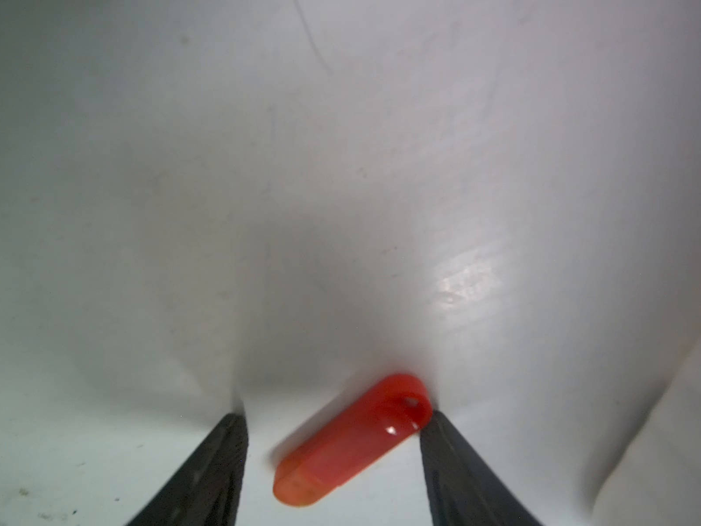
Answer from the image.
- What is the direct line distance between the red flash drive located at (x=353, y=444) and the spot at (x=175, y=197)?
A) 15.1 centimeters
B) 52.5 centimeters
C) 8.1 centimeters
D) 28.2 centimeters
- C) 8.1 centimeters
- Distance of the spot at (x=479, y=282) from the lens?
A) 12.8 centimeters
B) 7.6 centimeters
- B) 7.6 centimeters
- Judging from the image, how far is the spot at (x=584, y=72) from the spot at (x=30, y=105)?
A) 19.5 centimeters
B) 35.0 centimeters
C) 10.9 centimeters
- C) 10.9 centimeters
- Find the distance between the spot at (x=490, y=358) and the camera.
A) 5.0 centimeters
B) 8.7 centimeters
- B) 8.7 centimeters
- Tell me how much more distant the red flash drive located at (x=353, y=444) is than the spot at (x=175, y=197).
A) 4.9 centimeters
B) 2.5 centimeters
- B) 2.5 centimeters
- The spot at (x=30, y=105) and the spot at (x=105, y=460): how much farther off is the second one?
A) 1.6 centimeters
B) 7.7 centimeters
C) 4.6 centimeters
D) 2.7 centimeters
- C) 4.6 centimeters
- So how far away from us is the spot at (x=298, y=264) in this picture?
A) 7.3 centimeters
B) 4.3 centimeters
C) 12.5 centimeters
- A) 7.3 centimeters
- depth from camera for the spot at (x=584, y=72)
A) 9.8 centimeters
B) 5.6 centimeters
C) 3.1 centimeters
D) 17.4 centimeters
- B) 5.6 centimeters
